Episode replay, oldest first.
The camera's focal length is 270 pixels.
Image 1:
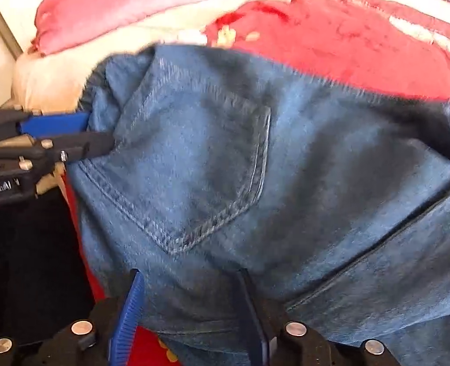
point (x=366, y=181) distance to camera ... 4.8in
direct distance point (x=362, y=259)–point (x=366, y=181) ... 1.5in
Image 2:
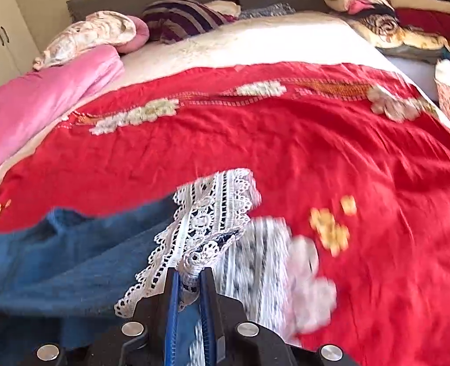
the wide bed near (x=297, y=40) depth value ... 32.2in
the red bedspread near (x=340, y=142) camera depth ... 12.6in
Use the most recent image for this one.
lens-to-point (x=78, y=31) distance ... 41.6in
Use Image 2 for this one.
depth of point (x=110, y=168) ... 15.7in
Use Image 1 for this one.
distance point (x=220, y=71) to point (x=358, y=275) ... 6.1in
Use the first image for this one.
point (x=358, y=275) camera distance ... 4.0in
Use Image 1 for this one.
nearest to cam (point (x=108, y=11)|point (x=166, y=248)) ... Point (x=166, y=248)
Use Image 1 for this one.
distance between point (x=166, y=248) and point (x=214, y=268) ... 1.1in
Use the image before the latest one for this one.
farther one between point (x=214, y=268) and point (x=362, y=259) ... Point (x=214, y=268)
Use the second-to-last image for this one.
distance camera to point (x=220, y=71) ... 7.3in
